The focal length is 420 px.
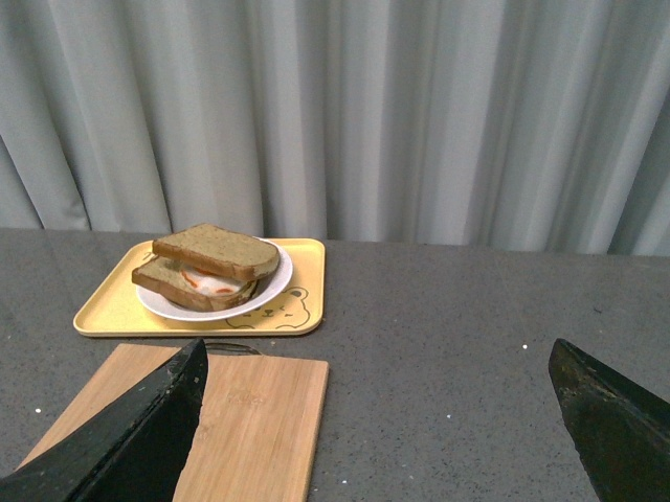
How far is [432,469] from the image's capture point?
0.358 m

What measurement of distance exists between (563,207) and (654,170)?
0.133 meters

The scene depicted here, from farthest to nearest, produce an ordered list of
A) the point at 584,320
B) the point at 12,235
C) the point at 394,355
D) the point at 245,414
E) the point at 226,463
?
the point at 12,235 > the point at 584,320 > the point at 394,355 > the point at 245,414 > the point at 226,463

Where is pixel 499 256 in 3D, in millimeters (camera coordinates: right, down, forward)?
(266, 1, 675)

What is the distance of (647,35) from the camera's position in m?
0.545

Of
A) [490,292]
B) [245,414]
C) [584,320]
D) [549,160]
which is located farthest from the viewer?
[549,160]

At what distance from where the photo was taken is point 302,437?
1.178 ft

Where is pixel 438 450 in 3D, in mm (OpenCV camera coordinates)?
(92, 175, 374)

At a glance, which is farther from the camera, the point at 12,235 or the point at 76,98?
the point at 12,235

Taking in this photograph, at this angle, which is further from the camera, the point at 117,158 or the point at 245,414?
the point at 117,158

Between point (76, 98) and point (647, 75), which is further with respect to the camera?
point (76, 98)

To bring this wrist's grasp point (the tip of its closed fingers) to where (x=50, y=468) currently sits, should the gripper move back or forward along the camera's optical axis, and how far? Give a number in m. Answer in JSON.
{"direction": "back", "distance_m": 0.039}

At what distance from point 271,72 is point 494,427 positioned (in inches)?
21.23

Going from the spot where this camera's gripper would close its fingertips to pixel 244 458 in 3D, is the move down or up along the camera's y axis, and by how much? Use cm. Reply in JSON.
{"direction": "down", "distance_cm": 14.6}

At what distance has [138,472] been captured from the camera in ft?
0.236

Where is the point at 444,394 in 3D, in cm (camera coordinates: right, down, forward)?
(11.2, 14.2, 42.7)

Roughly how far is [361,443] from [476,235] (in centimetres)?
46.5

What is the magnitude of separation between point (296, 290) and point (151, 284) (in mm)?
189

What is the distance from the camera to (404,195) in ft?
2.351

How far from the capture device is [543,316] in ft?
1.765

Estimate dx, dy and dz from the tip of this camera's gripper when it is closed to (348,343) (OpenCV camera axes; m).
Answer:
(0.007, 0.081, 0.395)

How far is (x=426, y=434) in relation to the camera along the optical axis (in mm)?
387

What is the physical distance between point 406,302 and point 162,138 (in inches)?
18.16

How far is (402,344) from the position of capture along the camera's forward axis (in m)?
0.492

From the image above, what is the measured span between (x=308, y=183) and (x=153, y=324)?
1.033 ft

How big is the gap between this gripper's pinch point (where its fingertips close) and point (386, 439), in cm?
32.2

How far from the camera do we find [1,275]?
636mm
